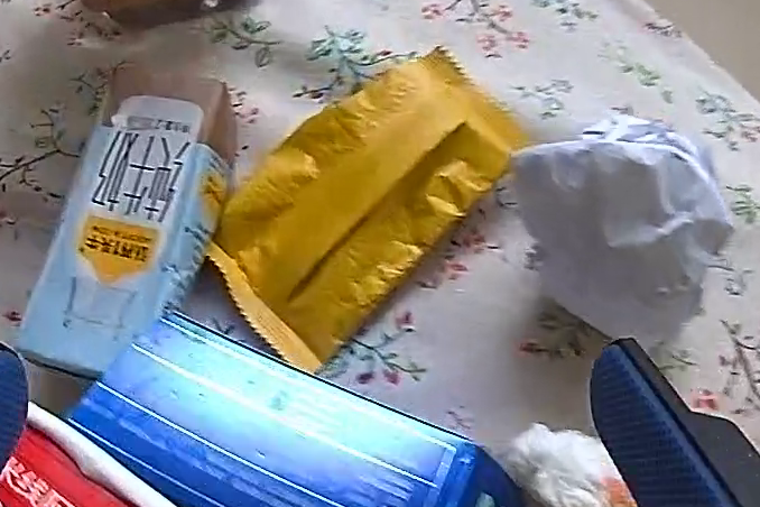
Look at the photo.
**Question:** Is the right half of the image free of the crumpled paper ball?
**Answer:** No.

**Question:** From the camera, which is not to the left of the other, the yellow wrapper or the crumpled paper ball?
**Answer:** The crumpled paper ball.

